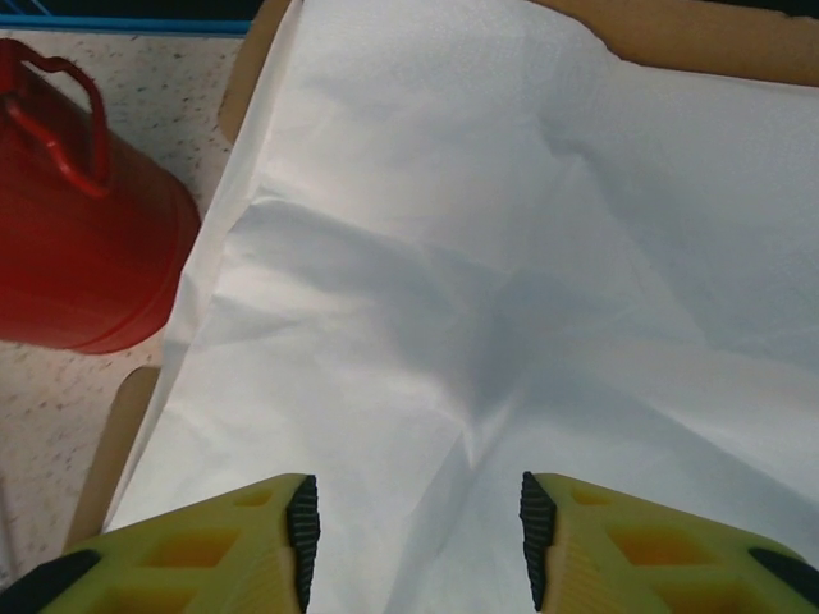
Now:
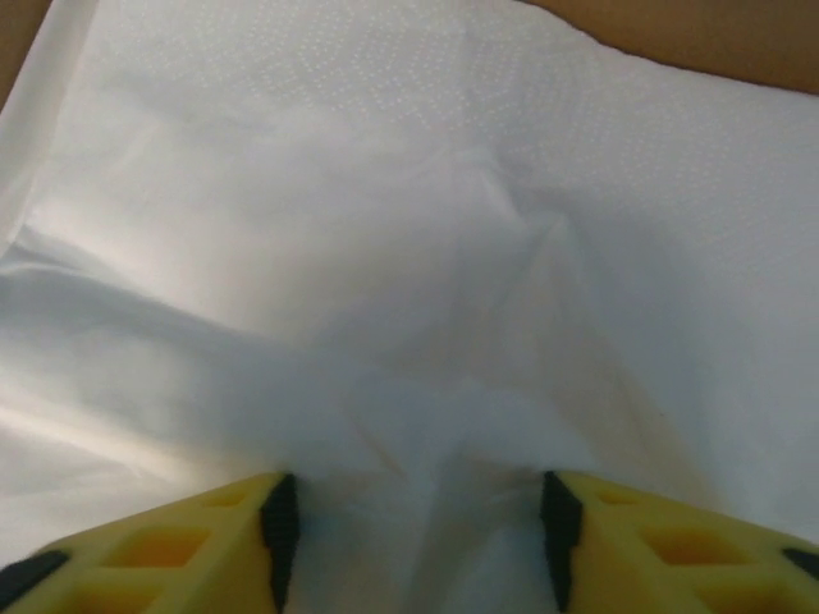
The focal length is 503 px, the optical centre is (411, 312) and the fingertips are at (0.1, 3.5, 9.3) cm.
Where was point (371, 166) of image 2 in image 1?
[463, 128]
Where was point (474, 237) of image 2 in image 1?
[527, 170]
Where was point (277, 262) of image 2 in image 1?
[403, 191]
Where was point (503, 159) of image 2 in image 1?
[545, 121]
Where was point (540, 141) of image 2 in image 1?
[570, 110]
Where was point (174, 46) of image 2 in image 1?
[343, 56]
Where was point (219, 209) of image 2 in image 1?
[371, 159]
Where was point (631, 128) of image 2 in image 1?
[627, 104]
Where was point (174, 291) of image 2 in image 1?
[343, 210]
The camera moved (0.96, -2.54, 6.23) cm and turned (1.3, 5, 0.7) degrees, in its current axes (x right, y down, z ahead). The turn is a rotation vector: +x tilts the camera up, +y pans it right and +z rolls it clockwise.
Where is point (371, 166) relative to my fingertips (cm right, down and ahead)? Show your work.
In image 1: (463, 128)
Lens distortion: small
Without the rotation = (463, 128) rotated by (-1.3, -5, -0.7) degrees = (417, 141)
Shift in x = 417 - 371 = 46 px
Pixels from centre = 417 - 411 = 6 px
Depth = (focal length * move right - pixels from centre * move ahead) / shift = (503 * 0.96 - 6 * 6.23) / 46 = (482.88 - 37.38) / 46 = 445.5 / 46 = 9.7 cm
Right of the camera = (x - centre x) * depth / focal length = (371 - 411) * 9.7 / 503 = -0.8 cm
Down from the camera = (y - centre y) * depth / focal length = (166 - 312) * 9.7 / 503 = -2.8 cm
Offset = (right, down, depth) - fingertips = (-0.8, -2.8, 9.7) - (0.1, 3.5, 9.3) = (-0.9, -6.3, 0.4) cm
Would closing now pinch that exact spot? no
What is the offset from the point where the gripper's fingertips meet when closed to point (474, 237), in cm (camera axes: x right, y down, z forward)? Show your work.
In image 1: (527, 170)
Lens distortion: small
Without the rotation = (527, 170) rotated by (-1.3, -5, -0.7) degrees = (479, 183)
Shift in y = 183 - 237 = -54 px
Pixels from centre = 183 - 312 = -129 px
Depth = (focal length * move down - pixels from centre * move ahead) / shift = (503 * (-2.54) - (-129) * 6.23) / (-54) = (-1277.62 - (-803.67)) / (-54) = -473.95 / (-54) = 8.8 cm
Right of the camera = (x - centre x) * depth / focal length = (474 - 411) * 8.8 / 503 = 1.1 cm
Down from the camera = (y - centre y) * depth / focal length = (237 - 312) * 8.8 / 503 = -1.3 cm
Offset = (right, down, depth) - fingertips = (1.1, -1.3, 8.8) - (0.1, 3.5, 9.3) = (1.0, -4.8, -0.5) cm
Would closing now pinch that exact spot? no
